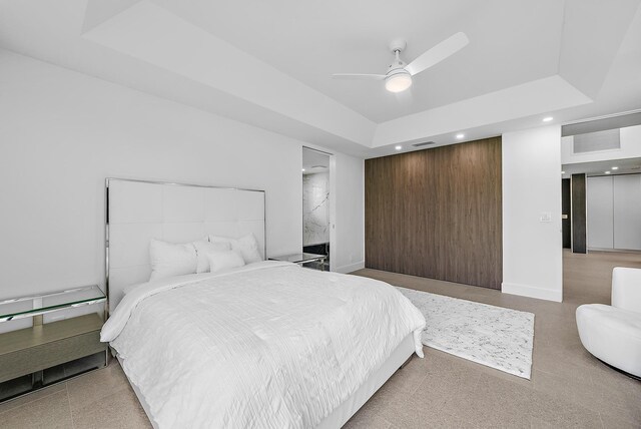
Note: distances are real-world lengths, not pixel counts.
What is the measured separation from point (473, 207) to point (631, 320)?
103 inches

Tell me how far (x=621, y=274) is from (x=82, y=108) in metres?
5.23

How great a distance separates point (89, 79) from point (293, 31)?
1931mm

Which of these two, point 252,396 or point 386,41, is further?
point 386,41

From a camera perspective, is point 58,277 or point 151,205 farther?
point 151,205

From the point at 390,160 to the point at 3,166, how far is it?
5300 millimetres

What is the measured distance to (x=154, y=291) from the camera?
6.66 ft

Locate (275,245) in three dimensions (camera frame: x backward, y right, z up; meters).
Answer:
(-3.95, -0.68, -0.47)

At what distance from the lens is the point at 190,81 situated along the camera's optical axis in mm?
2461

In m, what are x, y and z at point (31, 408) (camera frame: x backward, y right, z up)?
(-1.66, -1.85, -1.24)

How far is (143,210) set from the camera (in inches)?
103

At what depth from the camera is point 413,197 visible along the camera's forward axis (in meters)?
5.16

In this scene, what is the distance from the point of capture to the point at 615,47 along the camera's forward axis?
2094mm

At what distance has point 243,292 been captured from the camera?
202cm

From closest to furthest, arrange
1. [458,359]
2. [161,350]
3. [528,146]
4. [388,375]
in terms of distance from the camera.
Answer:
[161,350], [388,375], [458,359], [528,146]

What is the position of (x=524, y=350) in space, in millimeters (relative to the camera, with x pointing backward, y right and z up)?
(-2354, 1851, -1233)

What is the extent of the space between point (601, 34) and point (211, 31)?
10.6 ft

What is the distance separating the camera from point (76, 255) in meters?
2.29

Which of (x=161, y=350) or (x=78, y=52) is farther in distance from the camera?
(x=78, y=52)

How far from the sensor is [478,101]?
362 centimetres

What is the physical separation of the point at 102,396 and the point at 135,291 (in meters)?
0.70

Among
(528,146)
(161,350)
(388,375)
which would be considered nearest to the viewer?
(161,350)

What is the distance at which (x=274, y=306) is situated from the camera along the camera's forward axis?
173 cm
